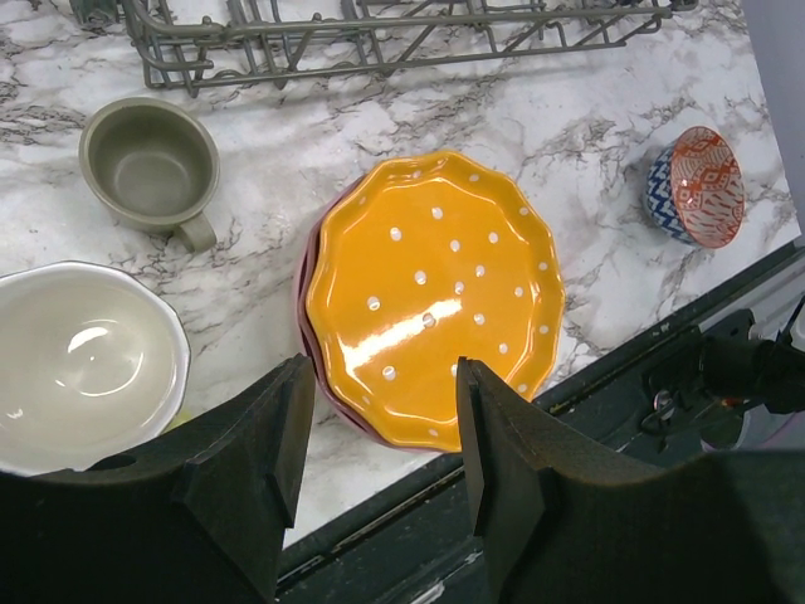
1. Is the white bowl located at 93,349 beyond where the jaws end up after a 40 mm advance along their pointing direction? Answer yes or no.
yes
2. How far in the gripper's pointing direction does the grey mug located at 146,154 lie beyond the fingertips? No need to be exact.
178 mm ahead.
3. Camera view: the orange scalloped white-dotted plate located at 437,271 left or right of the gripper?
The answer is right.
